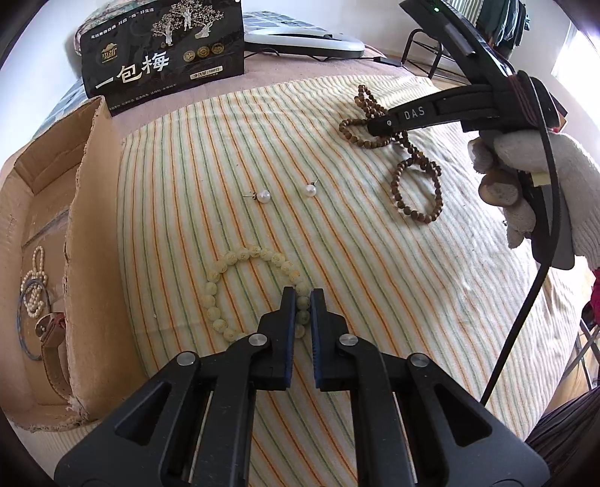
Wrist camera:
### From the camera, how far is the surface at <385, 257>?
It's about 14.6 cm away.

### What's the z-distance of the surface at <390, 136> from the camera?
20.0 cm, roughly.

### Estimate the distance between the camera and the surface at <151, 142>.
Estimated at 17.9 cm.

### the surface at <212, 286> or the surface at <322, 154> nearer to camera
The surface at <212, 286>, by the look of it.

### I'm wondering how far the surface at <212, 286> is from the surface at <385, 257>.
Close to 11.0 cm.

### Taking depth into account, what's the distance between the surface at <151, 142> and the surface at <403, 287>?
Straight line: 25.2 cm.

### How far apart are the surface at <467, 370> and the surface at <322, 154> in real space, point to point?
Around 20.3 cm.

